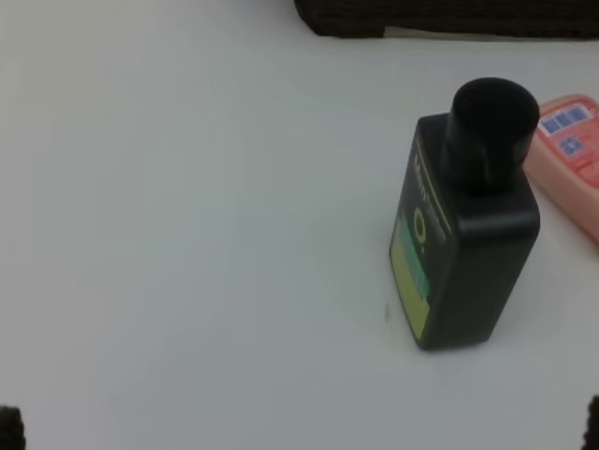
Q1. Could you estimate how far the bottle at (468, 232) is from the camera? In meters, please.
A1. 0.331m

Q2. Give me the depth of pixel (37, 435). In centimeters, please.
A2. 37.4cm

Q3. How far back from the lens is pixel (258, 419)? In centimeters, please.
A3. 38.3cm

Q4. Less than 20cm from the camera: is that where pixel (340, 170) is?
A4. No

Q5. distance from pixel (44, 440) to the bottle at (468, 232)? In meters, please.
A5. 0.204m

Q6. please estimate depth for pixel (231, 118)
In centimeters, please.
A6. 49.1cm

